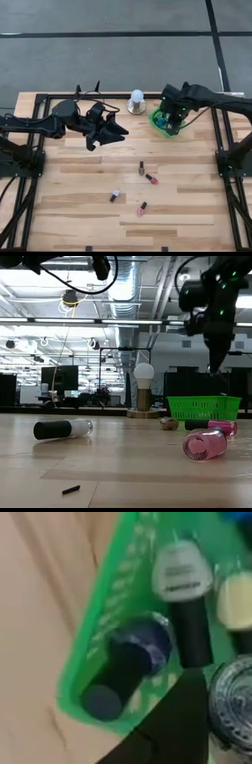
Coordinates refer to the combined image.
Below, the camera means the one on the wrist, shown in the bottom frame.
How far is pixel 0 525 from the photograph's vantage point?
0.215 m

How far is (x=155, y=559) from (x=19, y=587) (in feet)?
0.208

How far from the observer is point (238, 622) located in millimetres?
195

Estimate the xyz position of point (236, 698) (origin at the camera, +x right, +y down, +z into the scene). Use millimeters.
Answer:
(21, 11, 86)

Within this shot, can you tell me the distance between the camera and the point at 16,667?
0.753ft

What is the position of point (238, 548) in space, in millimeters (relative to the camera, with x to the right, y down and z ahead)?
(51, -40, 207)

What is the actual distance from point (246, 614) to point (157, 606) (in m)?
0.043

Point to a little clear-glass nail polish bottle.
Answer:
(250, 705)

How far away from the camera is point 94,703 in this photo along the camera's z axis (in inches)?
6.52

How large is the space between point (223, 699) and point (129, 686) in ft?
0.285

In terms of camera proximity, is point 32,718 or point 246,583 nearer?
point 246,583

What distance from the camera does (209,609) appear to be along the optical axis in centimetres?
21.3

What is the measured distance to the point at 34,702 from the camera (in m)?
0.233

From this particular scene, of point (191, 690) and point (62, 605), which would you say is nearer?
point (191, 690)

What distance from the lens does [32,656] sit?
0.228 meters

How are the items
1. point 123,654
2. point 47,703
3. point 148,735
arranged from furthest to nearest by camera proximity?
point 47,703
point 123,654
point 148,735

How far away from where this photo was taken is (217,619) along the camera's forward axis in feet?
0.698
